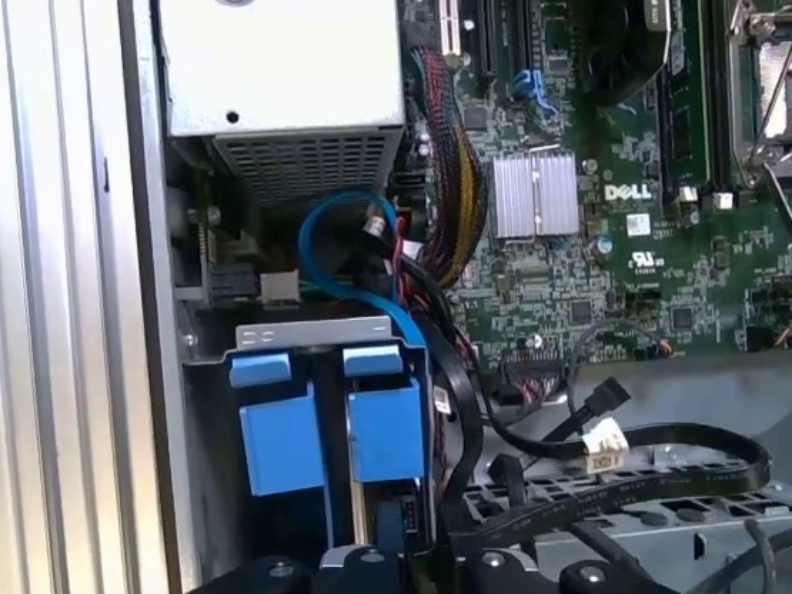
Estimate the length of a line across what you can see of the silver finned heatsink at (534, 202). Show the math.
Real span ≈ 4.3 cm
Endpoints: (531, 153), (537, 236)
Span in pixels = √((537 − 531)² + (236 − 153)²) = 83 px
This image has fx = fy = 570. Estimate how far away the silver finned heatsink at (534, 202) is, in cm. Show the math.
Distance = focal length × real span ÷ span in pixels = 570 × 4.3 ÷ 83 = 29.5 cm
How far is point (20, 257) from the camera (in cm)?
30.0
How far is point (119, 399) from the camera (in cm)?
30.6
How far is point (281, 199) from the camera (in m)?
0.22
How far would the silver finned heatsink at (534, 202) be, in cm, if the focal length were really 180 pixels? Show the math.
Distance = focal length × real span ÷ span in pixels = 180 × 4.3 ÷ 83 = 9.3 cm
